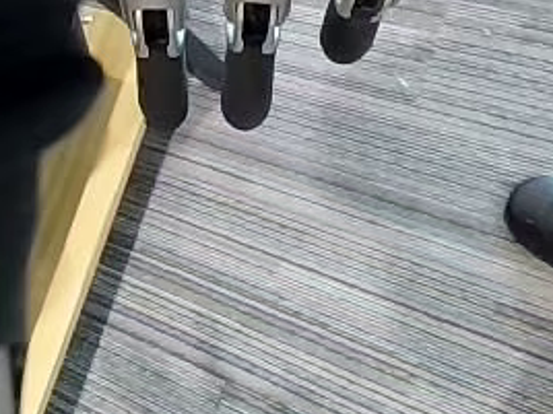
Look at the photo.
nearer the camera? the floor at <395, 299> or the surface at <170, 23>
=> the surface at <170, 23>
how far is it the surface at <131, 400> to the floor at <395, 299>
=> approx. 280 mm
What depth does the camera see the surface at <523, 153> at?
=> approx. 551 mm
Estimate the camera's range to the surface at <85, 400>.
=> approx. 650 mm
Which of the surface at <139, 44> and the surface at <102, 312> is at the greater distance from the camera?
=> the surface at <102, 312>
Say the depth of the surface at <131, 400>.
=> approx. 636 mm
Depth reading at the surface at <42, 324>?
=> approx. 555 mm
